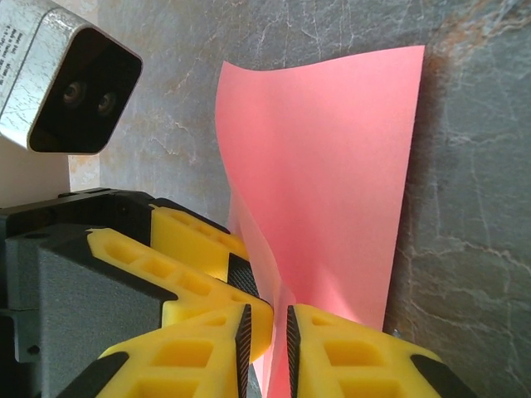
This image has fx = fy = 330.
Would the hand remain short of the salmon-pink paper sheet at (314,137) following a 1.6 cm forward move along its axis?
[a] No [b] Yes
b
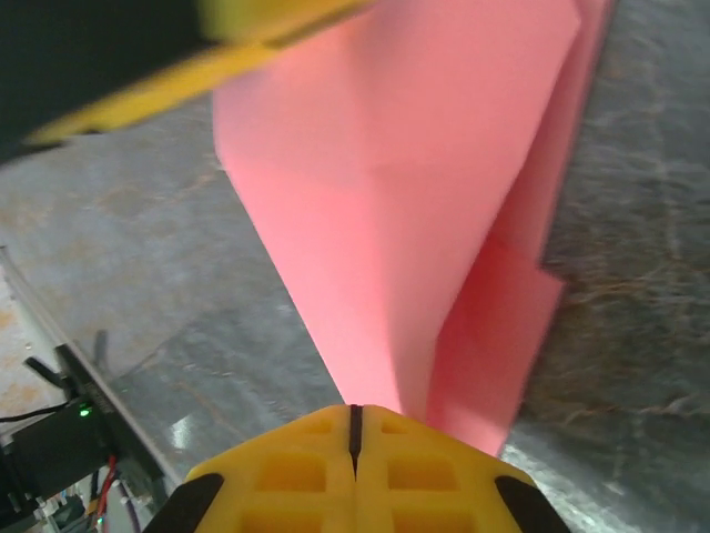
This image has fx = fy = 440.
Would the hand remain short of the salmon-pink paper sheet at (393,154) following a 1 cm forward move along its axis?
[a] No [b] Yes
b
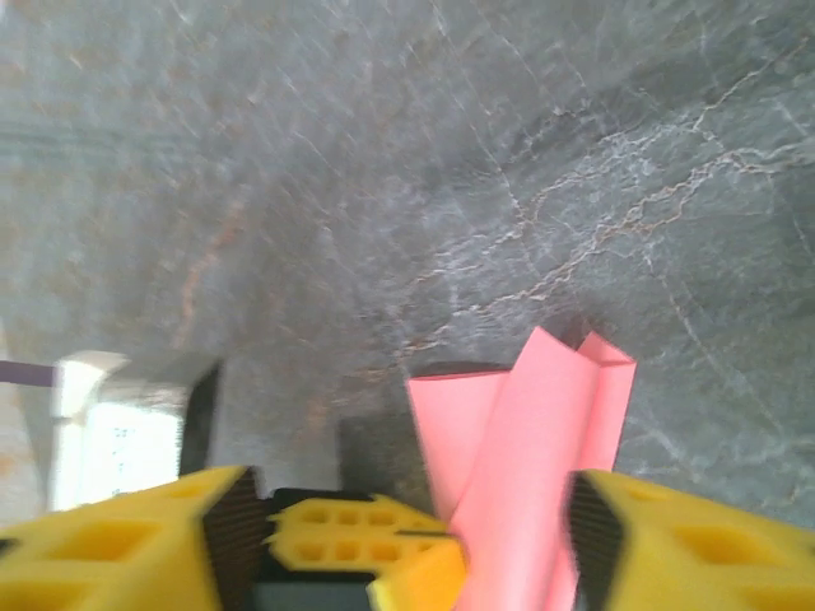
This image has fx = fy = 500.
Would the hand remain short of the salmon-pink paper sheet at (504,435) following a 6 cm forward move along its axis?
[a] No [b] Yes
a
